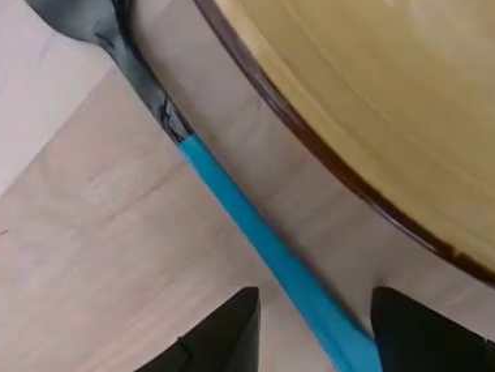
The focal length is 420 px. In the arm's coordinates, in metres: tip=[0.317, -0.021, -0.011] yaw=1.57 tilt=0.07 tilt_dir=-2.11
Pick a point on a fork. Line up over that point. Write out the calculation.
Fork: pixel (252, 231)
Going straight down, the gripper lands at: (320, 308)
Offset right in the image ≈ -0.017 m
Offset up in the image ≈ 0.023 m
Image right, in the arm's axes = (cos(yaw), sin(yaw)) = (cos(1.57), sin(1.57)) = (0.001, 1.000)
Image up, in the arm's axes = (-sin(yaw), cos(yaw)) = (-1.000, 0.001)
Move = offset right · image right + offset up · image up = -0.017 · (0.001, 1.000) + 0.023 · (-1.000, 0.001) = (-0.023, -0.017) m
Goal = tip + move = (0.317, -0.021) + (-0.023, -0.017) = (0.294, -0.038) m
Distance to move = √((-0.023)² + (-0.017)²) = 0.029 m
Lined up already (within 0.02 m)? 0.029 ≥ 0.02, so no
